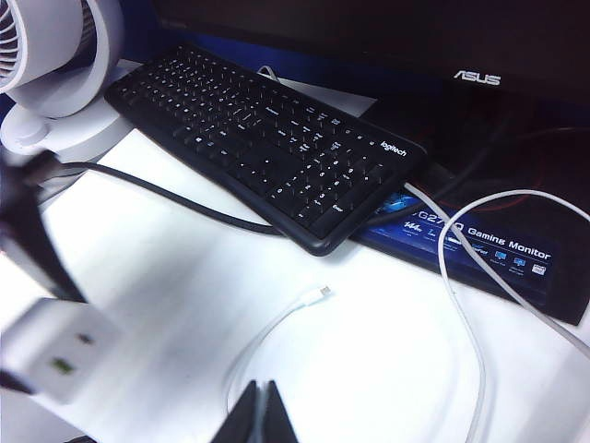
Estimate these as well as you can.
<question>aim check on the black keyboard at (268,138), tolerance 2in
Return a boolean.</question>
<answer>false</answer>
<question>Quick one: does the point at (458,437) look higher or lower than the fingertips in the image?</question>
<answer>lower</answer>
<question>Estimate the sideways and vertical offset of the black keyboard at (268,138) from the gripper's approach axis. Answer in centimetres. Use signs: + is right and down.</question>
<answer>-3.3, 7.9</answer>
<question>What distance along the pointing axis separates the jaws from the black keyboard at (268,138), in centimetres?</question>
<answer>36.7</answer>
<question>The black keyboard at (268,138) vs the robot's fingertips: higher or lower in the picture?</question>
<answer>higher</answer>
